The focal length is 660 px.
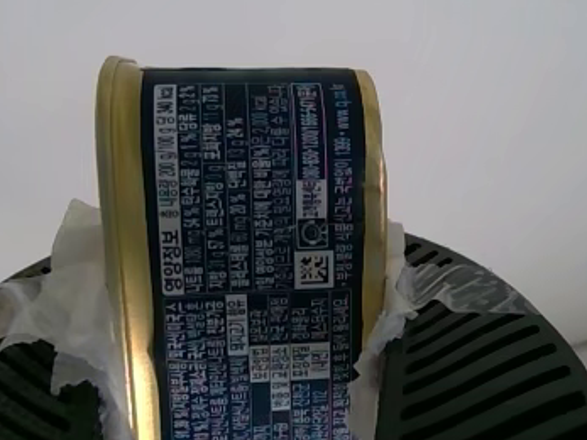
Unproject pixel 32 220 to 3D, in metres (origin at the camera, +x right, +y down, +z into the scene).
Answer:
(-0.458, 0.002, 1.158)

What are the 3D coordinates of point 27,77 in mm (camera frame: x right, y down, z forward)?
(-339, -183, 839)

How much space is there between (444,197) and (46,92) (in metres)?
0.606

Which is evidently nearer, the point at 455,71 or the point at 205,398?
the point at 205,398

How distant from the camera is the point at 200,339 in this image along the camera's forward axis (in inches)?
4.24

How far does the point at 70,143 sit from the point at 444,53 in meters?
0.543

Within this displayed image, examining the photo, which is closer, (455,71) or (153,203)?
(153,203)

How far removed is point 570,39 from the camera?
0.740 metres

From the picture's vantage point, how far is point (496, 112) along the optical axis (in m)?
0.850

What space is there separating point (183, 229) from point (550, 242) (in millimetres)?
1173

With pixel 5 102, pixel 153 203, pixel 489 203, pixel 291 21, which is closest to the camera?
pixel 153 203

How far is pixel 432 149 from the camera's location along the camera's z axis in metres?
0.928

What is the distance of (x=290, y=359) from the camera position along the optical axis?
0.362 ft

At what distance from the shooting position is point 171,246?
10.4 cm

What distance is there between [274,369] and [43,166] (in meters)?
0.986

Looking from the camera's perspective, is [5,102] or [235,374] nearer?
[235,374]

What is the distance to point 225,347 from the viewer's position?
10.9 centimetres

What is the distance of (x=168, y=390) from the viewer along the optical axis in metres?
0.109

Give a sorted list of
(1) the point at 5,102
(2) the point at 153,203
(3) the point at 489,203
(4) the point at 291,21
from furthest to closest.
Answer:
1. (3) the point at 489,203
2. (1) the point at 5,102
3. (4) the point at 291,21
4. (2) the point at 153,203

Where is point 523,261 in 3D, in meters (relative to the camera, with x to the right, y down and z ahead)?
(0.439, 0.079, 1.258)

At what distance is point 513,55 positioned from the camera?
0.765 meters

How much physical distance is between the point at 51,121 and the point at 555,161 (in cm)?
71.7
